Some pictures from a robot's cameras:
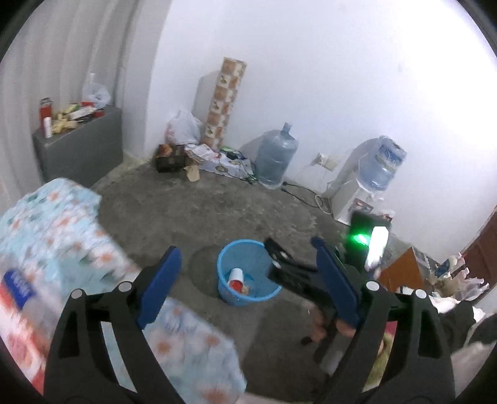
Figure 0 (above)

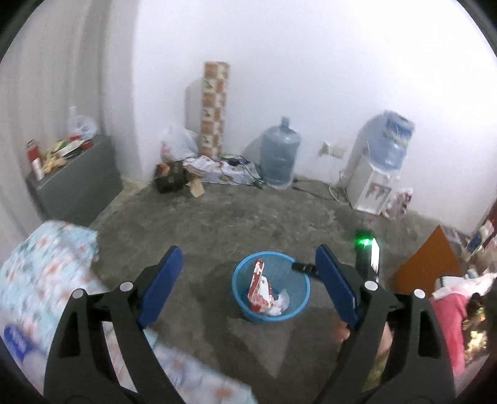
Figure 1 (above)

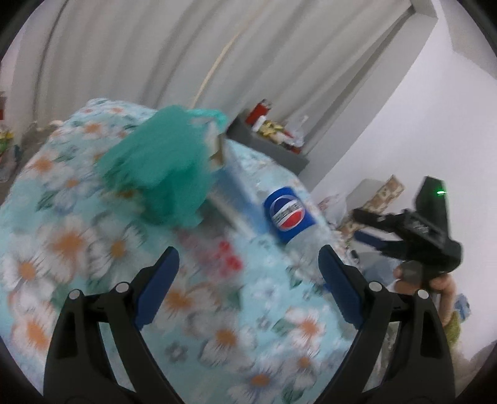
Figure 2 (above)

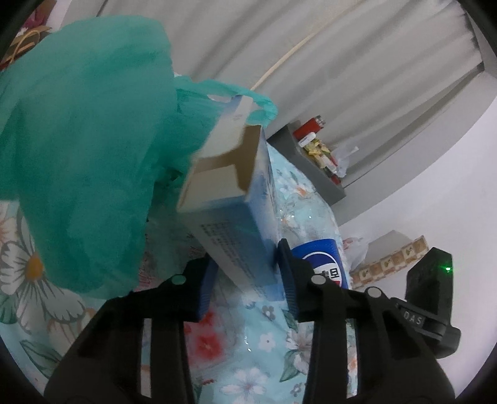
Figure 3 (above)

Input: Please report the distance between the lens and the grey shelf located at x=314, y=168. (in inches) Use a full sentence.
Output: The grey shelf located at x=314, y=168 has a depth from the camera of 37.3 in.
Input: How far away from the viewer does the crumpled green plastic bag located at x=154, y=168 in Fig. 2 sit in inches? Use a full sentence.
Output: Seen from the camera, the crumpled green plastic bag located at x=154, y=168 in Fig. 2 lies at a depth of 4.1 in.
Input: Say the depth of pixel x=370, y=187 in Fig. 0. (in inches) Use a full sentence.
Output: Looking through the camera, pixel x=370, y=187 in Fig. 0 is about 46.7 in away.
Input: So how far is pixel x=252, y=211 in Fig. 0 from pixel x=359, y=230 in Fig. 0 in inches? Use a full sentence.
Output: From pixel x=252, y=211 in Fig. 0 to pixel x=359, y=230 in Fig. 0 it is 40.5 in.
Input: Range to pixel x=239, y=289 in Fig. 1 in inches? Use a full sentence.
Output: Pixel x=239, y=289 in Fig. 1 has a depth from the camera of 23.3 in.
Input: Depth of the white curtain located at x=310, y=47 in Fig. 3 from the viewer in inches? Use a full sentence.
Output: Seen from the camera, the white curtain located at x=310, y=47 in Fig. 3 lies at a depth of 26.1 in.
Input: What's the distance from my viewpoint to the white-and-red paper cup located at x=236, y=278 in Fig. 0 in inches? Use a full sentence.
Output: Looking through the camera, the white-and-red paper cup located at x=236, y=278 in Fig. 0 is about 29.6 in away.
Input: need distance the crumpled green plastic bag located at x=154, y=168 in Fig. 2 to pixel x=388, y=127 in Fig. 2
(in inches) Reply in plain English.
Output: Straight-line distance, the crumpled green plastic bag located at x=154, y=168 in Fig. 2 to pixel x=388, y=127 in Fig. 2: 64.8 in.
